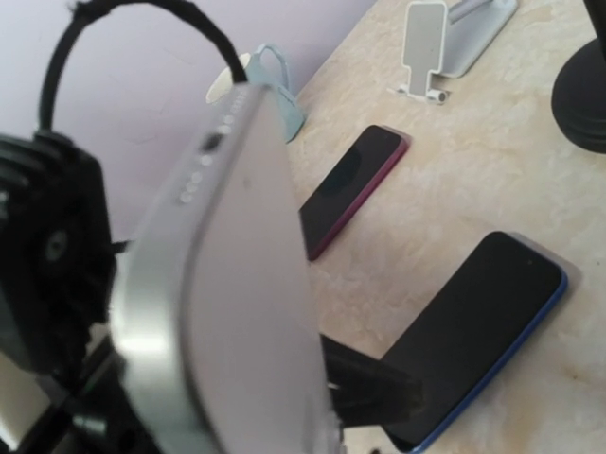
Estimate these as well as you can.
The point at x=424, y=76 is 2 centimetres above the table.
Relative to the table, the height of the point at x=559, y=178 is 0 centimetres.
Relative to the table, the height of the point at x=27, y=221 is 25 centimetres.
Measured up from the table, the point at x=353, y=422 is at 13 centimetres.
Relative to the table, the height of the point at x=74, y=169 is 25 centimetres.
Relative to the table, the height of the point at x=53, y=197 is 25 centimetres.
